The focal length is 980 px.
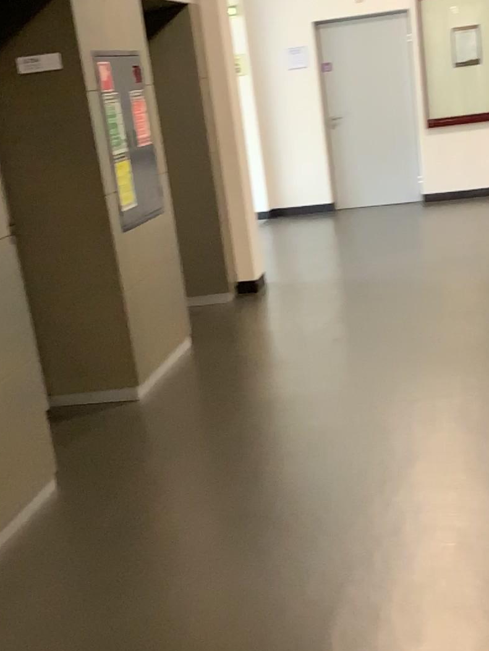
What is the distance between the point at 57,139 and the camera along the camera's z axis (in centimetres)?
494

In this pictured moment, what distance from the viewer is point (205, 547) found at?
3.48 metres

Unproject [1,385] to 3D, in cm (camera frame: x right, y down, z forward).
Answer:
(-94, 23, 387)

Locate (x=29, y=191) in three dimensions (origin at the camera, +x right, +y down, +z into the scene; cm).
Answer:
(-106, -67, 496)

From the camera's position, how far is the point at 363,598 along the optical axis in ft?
9.84

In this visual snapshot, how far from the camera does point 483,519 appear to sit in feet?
11.1

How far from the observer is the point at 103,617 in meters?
3.11

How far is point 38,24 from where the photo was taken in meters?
4.83

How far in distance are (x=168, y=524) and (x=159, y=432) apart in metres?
0.98

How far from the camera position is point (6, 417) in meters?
3.88

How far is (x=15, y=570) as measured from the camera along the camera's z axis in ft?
11.5

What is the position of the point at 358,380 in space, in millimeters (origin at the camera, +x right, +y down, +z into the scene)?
(579, 281, 4965)

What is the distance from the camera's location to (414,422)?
4.35 m
